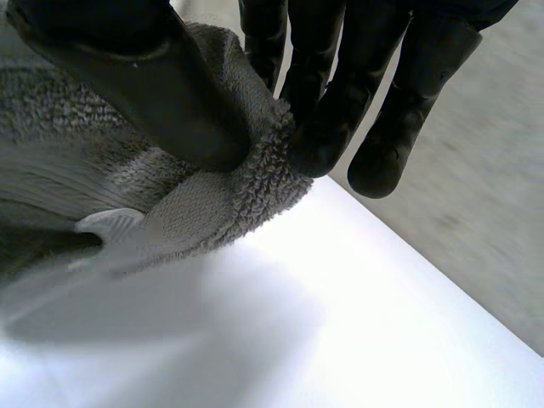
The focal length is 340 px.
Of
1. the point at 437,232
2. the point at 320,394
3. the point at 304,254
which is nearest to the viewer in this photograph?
the point at 320,394

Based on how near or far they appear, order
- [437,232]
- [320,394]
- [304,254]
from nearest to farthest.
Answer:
[320,394]
[304,254]
[437,232]

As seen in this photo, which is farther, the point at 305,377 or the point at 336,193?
the point at 336,193

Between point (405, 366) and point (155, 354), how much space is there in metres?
0.249

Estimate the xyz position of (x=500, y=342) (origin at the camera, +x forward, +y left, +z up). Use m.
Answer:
(0.468, -0.327, -0.199)

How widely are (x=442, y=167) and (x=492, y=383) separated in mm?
311

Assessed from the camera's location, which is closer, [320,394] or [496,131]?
[320,394]

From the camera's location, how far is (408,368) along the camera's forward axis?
34.0 centimetres

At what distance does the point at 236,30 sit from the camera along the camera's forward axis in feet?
2.473

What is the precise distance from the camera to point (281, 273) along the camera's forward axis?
36.4 cm

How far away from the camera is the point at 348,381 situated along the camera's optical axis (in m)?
0.297

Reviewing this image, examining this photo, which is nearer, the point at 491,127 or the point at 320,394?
the point at 320,394

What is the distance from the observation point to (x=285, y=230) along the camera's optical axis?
427 millimetres

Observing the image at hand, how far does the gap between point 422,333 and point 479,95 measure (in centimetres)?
36.3

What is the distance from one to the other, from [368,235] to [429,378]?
229mm

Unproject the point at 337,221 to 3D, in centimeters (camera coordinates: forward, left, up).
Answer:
(51.5, -10.6, -3.1)

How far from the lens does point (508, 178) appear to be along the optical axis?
49.3cm

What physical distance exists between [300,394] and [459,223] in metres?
0.406

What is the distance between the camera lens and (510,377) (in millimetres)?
412

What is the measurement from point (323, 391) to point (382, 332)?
0.383 feet

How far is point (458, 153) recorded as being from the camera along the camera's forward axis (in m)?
0.528

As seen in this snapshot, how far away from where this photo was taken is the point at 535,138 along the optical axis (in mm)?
471

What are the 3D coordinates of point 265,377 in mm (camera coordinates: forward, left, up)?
(269, 3, -143)
